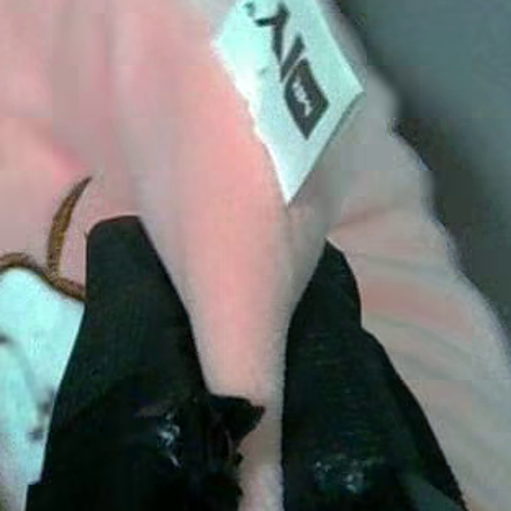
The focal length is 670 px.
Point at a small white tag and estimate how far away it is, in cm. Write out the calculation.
Location: (279, 49)
Opposite edges: (239, 90), (337, 46)
Apparent span = sqrt((337 - 239)^2 + (90 - 46)^2) = 107 px
Actual span: about 1.0 cm
Distance from the camera = focal length * actual span / apparent span = 670 * 1.0 / 107 = 6.3 cm
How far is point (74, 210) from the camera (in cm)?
12.5
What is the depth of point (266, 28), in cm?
6.6
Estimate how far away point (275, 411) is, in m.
0.06
